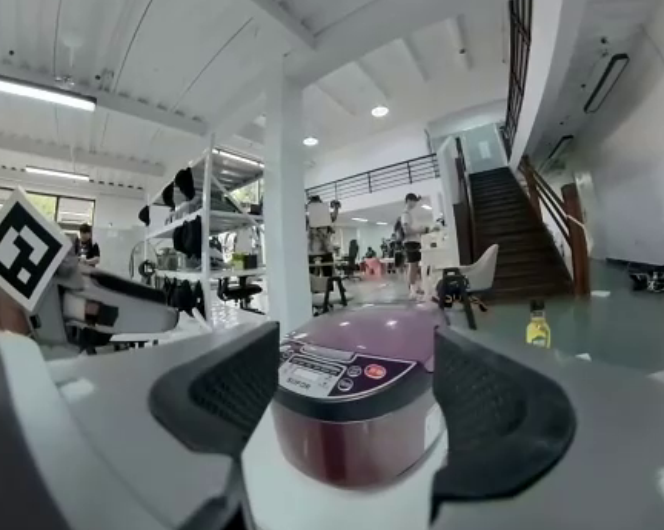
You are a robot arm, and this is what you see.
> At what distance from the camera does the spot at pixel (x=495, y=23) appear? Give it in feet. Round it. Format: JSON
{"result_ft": 8}
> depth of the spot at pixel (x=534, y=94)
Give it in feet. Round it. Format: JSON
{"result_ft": 6}
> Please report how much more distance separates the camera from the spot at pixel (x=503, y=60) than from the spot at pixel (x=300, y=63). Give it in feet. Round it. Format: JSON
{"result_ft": 7}
